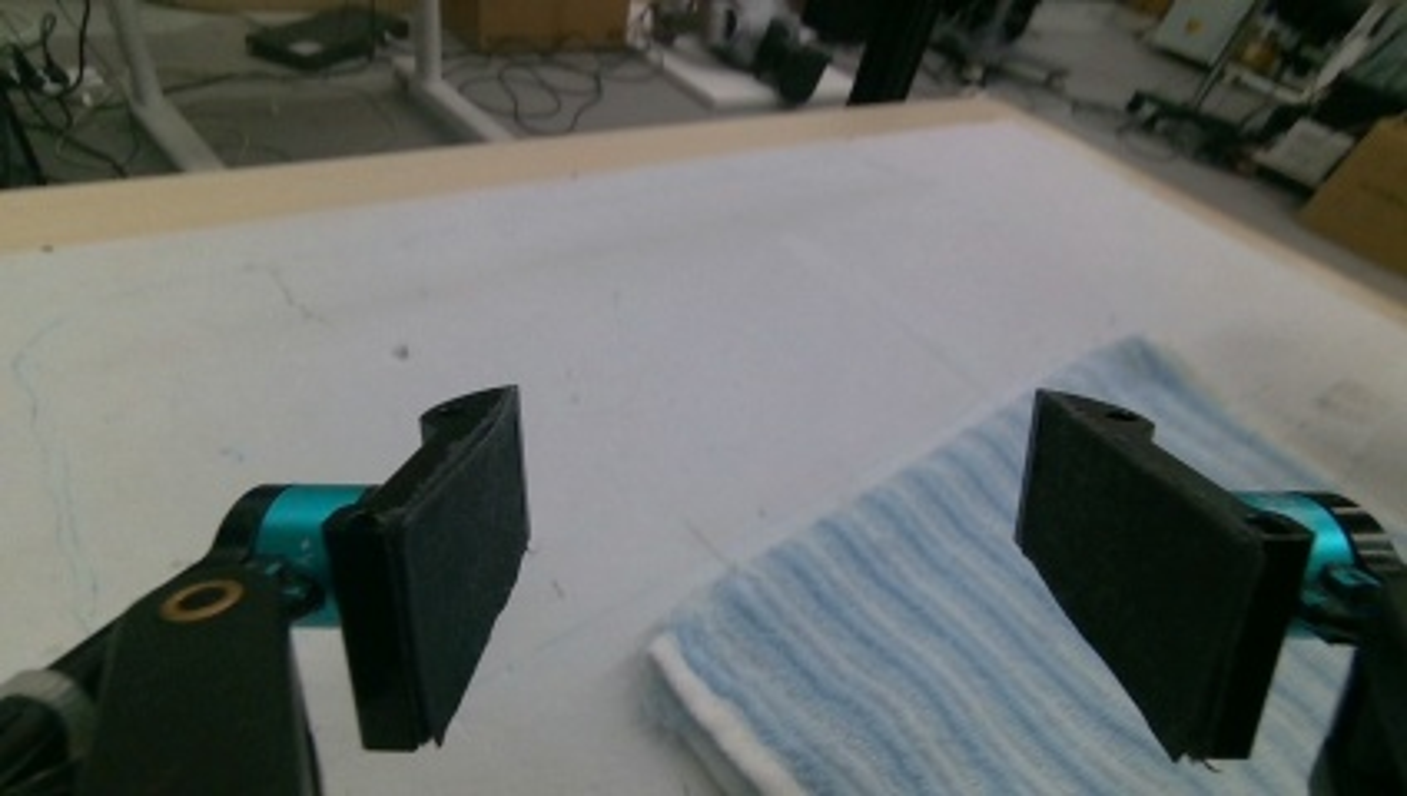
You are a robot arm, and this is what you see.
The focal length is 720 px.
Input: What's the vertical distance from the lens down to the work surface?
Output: 165 mm
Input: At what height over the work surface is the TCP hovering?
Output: 87 mm
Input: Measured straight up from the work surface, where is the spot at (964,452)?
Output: 0 mm
